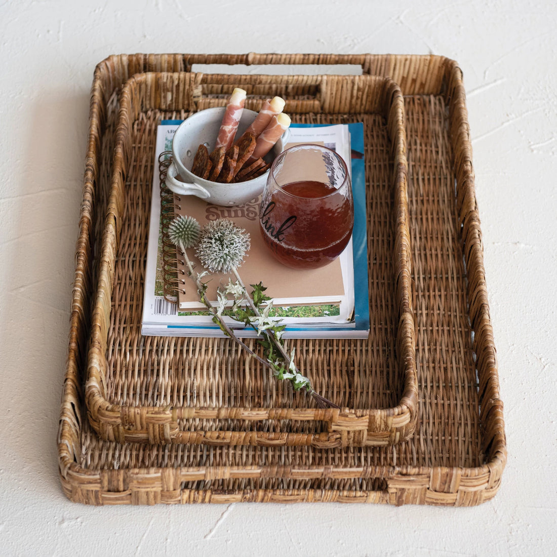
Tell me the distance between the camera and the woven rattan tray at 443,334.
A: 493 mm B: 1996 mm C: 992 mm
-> C
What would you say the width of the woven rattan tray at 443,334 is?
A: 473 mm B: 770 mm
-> A
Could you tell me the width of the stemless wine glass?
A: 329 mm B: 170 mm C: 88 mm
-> C
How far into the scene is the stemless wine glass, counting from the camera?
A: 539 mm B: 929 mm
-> B
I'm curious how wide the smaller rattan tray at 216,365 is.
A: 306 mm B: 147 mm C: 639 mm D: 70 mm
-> A
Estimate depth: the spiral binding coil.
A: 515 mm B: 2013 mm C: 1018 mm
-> C
